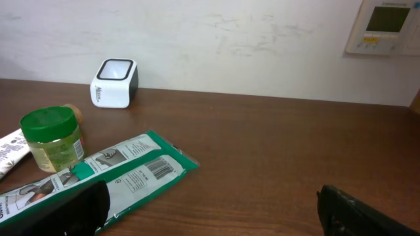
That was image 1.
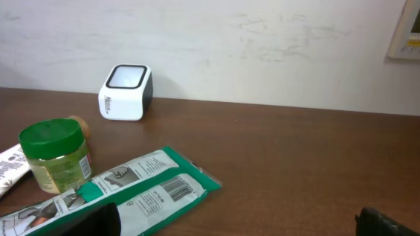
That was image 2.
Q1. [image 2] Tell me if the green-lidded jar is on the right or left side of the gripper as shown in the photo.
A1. Left.

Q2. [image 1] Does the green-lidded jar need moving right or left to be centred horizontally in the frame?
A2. Right.

